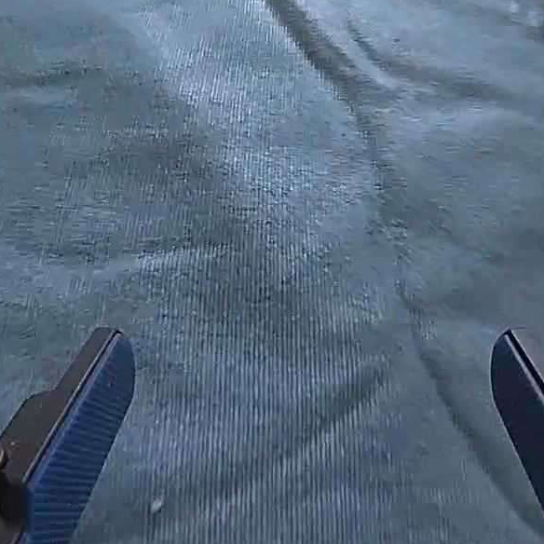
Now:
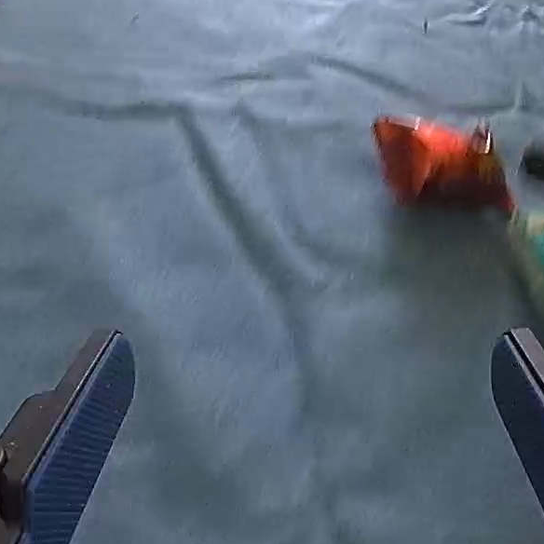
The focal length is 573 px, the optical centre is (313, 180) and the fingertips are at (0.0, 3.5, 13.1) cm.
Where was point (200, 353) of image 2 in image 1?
[261, 150]
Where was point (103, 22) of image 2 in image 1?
out of view
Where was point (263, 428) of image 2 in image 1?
[337, 232]
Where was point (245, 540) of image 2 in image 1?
[316, 367]
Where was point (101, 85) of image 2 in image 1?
out of view
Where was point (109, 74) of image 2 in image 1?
out of view
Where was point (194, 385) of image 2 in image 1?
[253, 181]
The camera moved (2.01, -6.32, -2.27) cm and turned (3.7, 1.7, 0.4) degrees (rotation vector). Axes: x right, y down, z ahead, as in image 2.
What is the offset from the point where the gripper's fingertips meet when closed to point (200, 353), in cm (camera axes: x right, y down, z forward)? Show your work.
Same point in image 1: (261, 150)
Lens distortion: small
Without the rotation = (261, 150) rotated by (-3.7, -1.7, -0.4) degrees = (244, 187)
Parallax in y = 187 − 353 = -166 px
Pixels from centre = 187 − 180 = 7 px
Depth = (focal length × move down − pixels from centre × move ahead) / parallax = (573 × (-6.32) − 7 × (-2.27)) / (-166) = (-3621.36 − (-15.89)) / (-166) = -3605.47 / (-166) = 21.7 cm
Right of the camera ≈ -4.5 cm
Down from the camera ≈ 6.9 cm
From the fingertips = (right, down, depth) − fingertips = (-4.5, 6.9, 21.7) − (0.0, 3.5, 13.1) = (-4.5, 3.4, 8.6) cm
If I closed now, would that point be between the fingertips? no
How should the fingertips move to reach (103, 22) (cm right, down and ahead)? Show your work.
Same point in image 1: out of view, so can't triangulate
Depth by eye ≈ 31.8 cm
Right of the camera ≈ -12.6 cm
Down from the camera ≈ -9.5 cm
From the fingertips = (right, down, depth) − fingertips = (-12.6, -9.5, 31.8) − (0.0, 3.5, 13.1) = (-12.6, -13.0, 18.7) cm
If I closed now, would that point be between the fingertips? no
